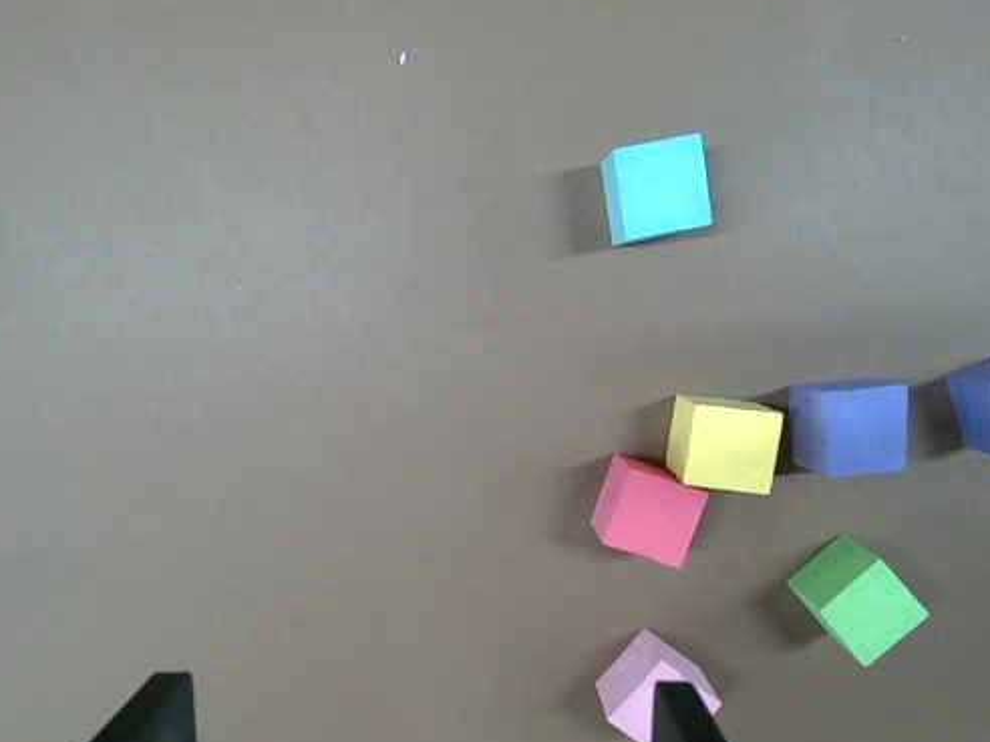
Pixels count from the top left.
1. If this photo were cut into a left photo and a right photo, which one, left or right, would the pink block at 648,513 mostly be missing from?
left
2. To bring the light blue block at 656,181 and the gripper together by moving only the gripper, which way should it go in the camera view: right or left?
right
3. Which way should a virtual pan shift the view, right or left, so that the pink block at 648,513 drifts toward the edge?
left
4. To push the yellow block at 723,443 away from the gripper, which side of it should your hand go on, left or right, as seen from the camera?
left
5. Which direction, left or right, do you sweep the light blue block at 656,181 to get it farther from the gripper, as the camera sees it?
right
